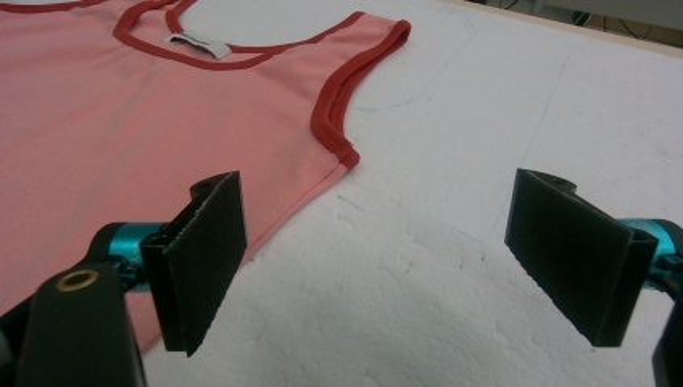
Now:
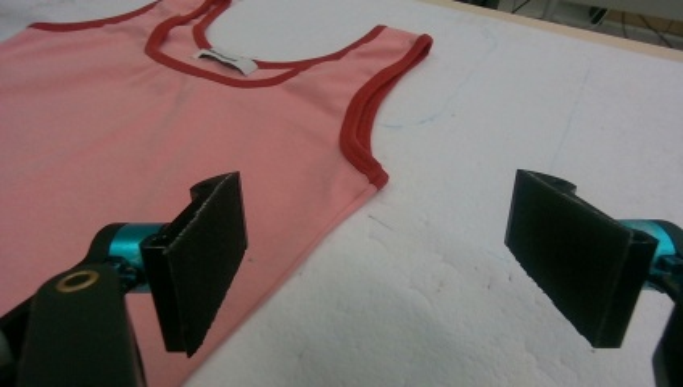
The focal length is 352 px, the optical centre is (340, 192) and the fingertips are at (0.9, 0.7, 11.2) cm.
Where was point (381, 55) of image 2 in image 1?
[358, 40]
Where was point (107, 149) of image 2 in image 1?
[64, 129]
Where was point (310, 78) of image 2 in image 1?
[283, 61]
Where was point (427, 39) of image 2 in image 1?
[405, 25]
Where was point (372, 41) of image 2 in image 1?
[350, 26]
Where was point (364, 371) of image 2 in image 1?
[325, 354]
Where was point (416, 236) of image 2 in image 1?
[386, 216]
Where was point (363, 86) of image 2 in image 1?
[338, 69]
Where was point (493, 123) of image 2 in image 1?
[470, 107]
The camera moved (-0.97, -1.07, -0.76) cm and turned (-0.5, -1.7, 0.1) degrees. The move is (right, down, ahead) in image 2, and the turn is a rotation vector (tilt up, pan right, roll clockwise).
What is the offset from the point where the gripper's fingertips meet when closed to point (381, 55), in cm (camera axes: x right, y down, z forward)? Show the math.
In image 1: (358, 40)
Lens distortion: small
Corrected for the turn = (358, 40) rotated by (0.5, 1.7, -0.1) degrees = (368, 36)
Parallax in y = 36 - 55 = -19 px
Pixels from centre = 36 - 192 = -156 px
Depth = (focal length * move down - pixels from centre * move ahead) / parallax = (352 * (-1.07) - (-156) * (-0.76)) / (-19) = (-376.64 - 118.56) / (-19) = -495.2 / (-19) = 26.1 cm
Right of the camera = (x - centre x) * depth / focal length = (381 - 340) * 26.1 / 352 = 3.0 cm
Down from the camera = (y - centre y) * depth / focal length = (55 - 192) * 26.1 / 352 = -10.2 cm
From the fingertips = (right, down, depth) - fingertips = (3.0, -10.2, 26.1) - (0.9, 0.7, 11.2) = (2.1, -10.9, 14.9) cm
Between the fingers? no
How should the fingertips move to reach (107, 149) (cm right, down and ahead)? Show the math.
In image 1: (64, 129)
Lens distortion: small
Corrected for the turn = (64, 129) rotated by (0.5, 1.7, -0.1) degrees = (80, 128)
Parallax in x = 80 - 107 = -27 px
Pixels from centre = 80 - 340 = -260 px
Depth = (focal length * move right - pixels from centre * move ahead) / parallax = (352 * (-0.97) - (-260) * (-0.76)) / (-27) = (-341.44 - 197.6) / (-27) = -539.04 / (-27) = 20.0 cm
Right of the camera ≈ -13.4 cm
Down from the camera ≈ -2.5 cm
From the fingertips = (right, down, depth) - fingertips = (-13.4, -2.5, 20.0) - (0.9, 0.7, 11.2) = (-14.3, -3.2, 8.8) cm
Between the fingers? no
